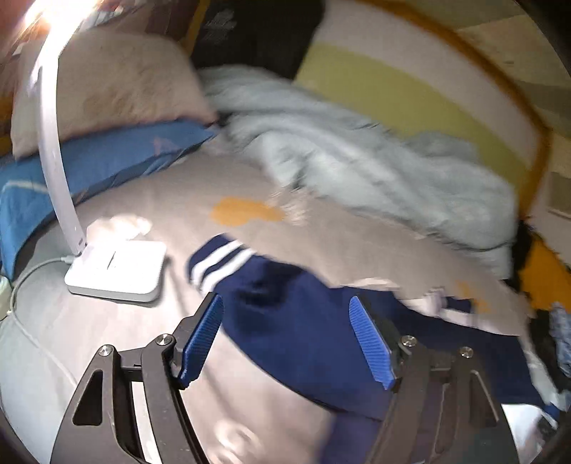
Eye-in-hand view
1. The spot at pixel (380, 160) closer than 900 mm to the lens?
yes
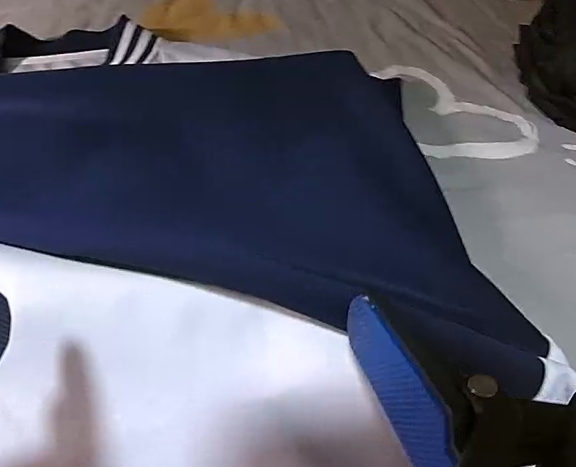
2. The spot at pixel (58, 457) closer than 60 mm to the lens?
no
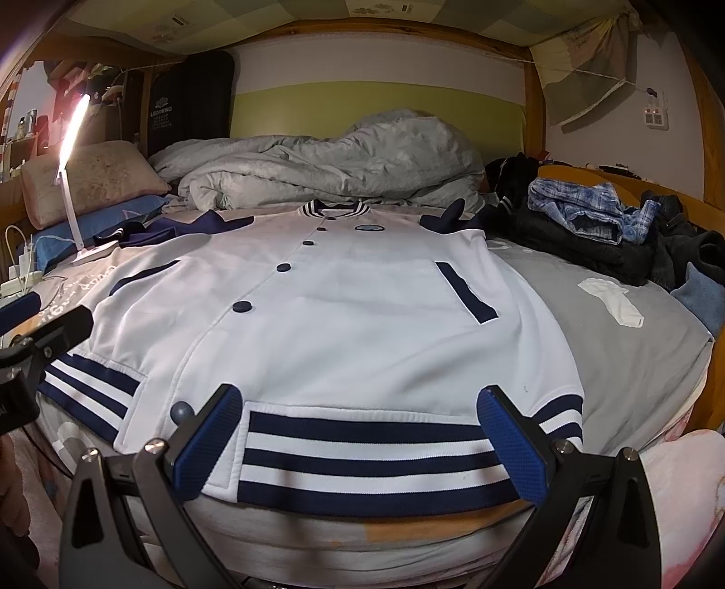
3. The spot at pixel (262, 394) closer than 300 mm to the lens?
yes
